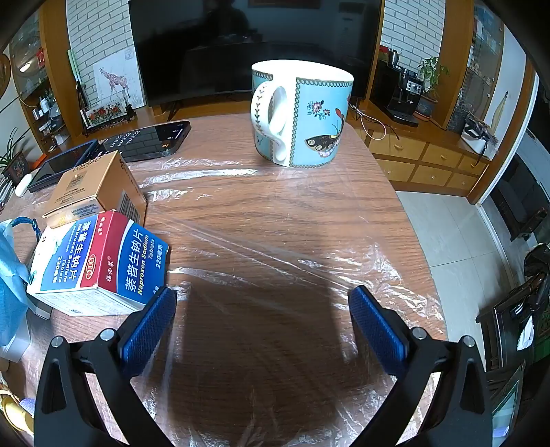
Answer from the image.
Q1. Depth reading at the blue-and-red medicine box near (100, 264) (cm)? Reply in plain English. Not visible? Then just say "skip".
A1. The distance from the camera to the blue-and-red medicine box near (100, 264) is 7.2 cm.

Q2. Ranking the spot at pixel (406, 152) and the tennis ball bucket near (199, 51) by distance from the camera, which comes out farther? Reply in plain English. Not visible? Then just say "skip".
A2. skip

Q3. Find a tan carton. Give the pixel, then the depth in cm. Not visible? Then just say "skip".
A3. (96, 189), 8.8 cm

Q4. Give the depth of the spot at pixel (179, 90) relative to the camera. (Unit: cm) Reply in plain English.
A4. The distance from the camera to the spot at pixel (179, 90) is 87.0 cm.

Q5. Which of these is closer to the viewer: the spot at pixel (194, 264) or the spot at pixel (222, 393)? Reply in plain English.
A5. From the camera's viewpoint, the closer of the spot at pixel (194, 264) and the spot at pixel (222, 393) is the spot at pixel (222, 393).

